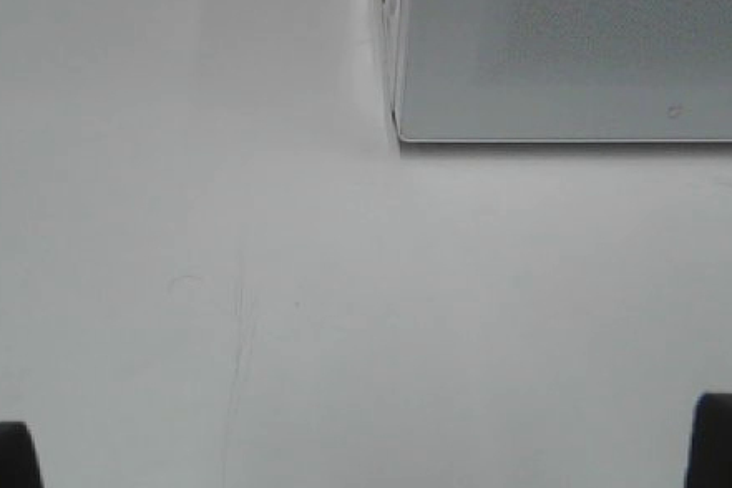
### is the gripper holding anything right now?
no, nothing

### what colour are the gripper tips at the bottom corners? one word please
black

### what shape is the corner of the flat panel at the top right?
it's a roughly square corner with straight edges.

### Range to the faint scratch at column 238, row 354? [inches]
17.1

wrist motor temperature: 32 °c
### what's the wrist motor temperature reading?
the wrist motor is at 32 °c.

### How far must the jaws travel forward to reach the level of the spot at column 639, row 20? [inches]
15.4

